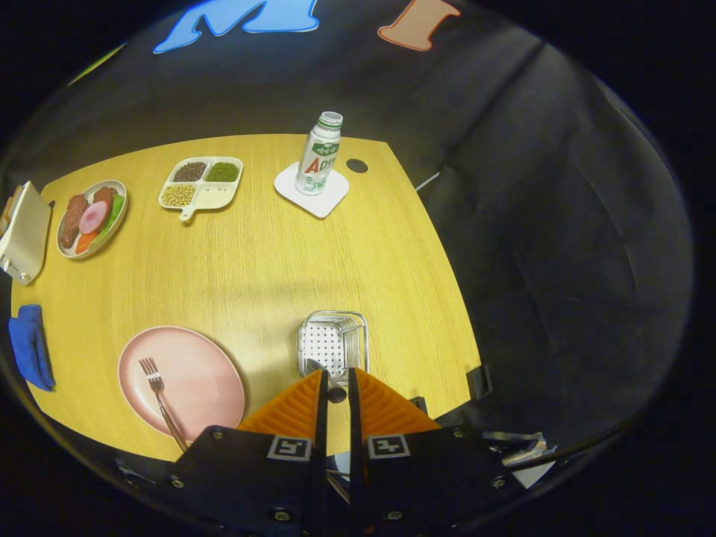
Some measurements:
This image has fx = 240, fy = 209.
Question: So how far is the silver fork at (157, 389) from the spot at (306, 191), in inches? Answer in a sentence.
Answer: Measured in 3D, the distance from the silver fork at (157, 389) to the spot at (306, 191) is 19.6 in.

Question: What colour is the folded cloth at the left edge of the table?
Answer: Blue

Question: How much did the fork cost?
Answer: The photo can't tell us what the fork cost.

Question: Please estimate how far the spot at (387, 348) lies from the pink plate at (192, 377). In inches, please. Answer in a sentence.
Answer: The 3D distance between the spot at (387, 348) and the pink plate at (192, 377) comes to 12.5 in.

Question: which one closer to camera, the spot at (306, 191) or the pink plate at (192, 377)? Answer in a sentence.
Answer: Of the spot at (306, 191) and the pink plate at (192, 377), nearest the camera position is the pink plate at (192, 377).

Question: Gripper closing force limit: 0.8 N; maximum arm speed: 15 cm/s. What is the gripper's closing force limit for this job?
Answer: The closing force limit is 0.8 N.

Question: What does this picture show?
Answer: A gripper reaches over a wooden table set with a plate and fork, a wire basket, a bottle, and dishes of food or food-like items.

